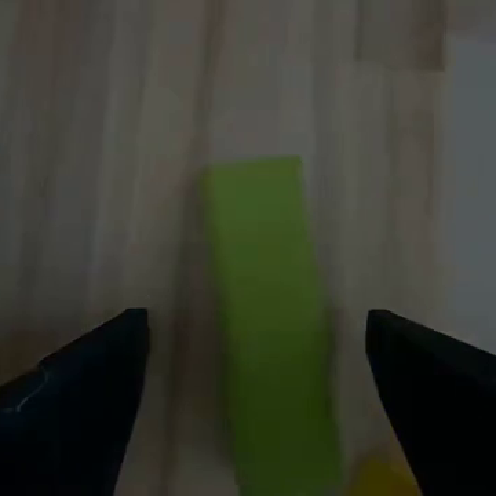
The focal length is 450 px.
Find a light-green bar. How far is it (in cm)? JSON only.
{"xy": [270, 310], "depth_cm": 10.2}
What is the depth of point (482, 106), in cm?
12.9
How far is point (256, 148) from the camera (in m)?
0.120
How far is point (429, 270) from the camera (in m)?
0.123
